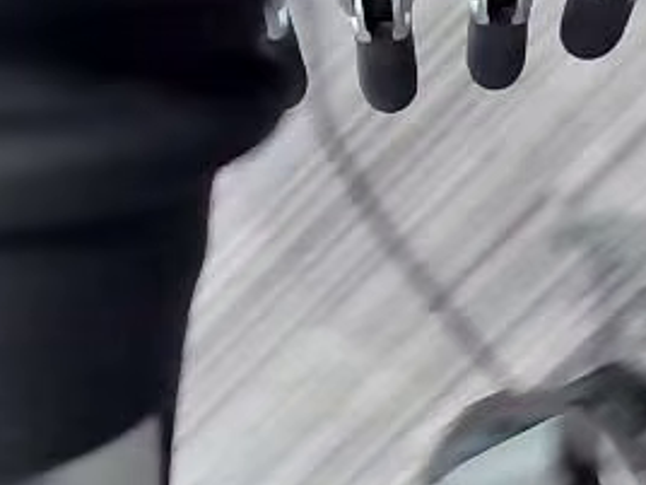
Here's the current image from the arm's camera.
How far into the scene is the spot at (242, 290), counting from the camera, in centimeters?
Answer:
Roughly 61.7 cm.
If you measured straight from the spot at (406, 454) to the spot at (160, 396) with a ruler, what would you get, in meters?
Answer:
Roughly 0.534 m.
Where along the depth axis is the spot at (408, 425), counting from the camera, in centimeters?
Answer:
Roughly 57.3 cm.
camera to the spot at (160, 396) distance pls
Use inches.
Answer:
Roughly 2.8 in.
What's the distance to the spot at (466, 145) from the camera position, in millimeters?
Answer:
Roughly 534 mm.
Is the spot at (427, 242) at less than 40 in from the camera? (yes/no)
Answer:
Yes.
